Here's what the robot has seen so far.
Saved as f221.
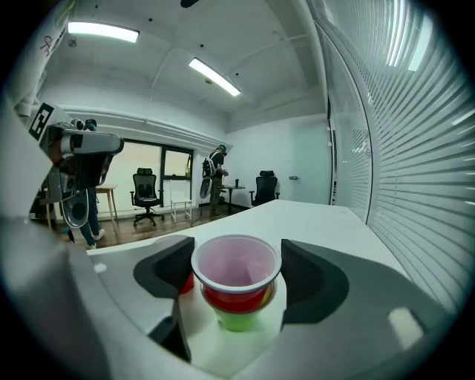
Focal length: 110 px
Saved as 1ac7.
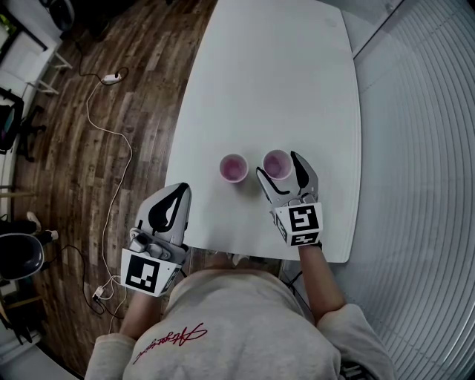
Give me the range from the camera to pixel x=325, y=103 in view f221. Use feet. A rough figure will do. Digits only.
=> 5
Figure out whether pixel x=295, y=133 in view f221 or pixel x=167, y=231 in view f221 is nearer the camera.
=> pixel x=167, y=231 in view f221
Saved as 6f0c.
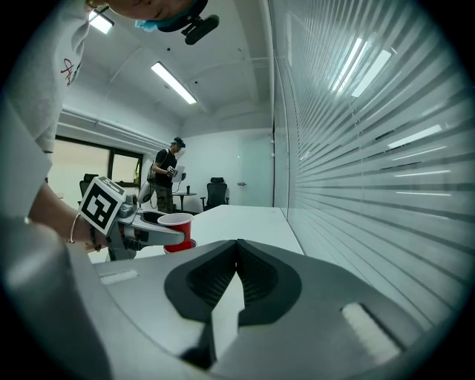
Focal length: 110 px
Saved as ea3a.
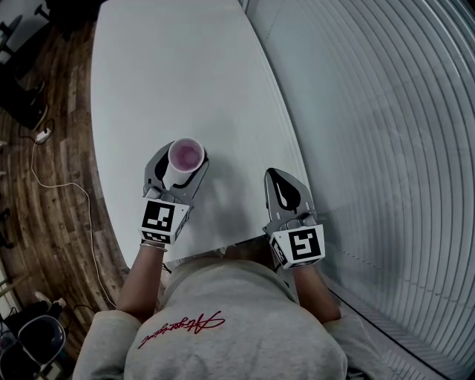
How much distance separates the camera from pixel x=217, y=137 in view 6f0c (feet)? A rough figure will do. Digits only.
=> 10
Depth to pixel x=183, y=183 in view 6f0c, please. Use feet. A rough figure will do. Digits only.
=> 11
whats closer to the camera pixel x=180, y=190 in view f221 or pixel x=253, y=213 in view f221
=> pixel x=253, y=213 in view f221
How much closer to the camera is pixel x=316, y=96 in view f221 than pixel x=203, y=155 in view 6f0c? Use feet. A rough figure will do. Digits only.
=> 4
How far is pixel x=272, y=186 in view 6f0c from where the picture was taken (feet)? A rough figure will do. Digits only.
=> 9
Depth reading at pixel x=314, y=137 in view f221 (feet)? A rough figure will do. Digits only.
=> 7
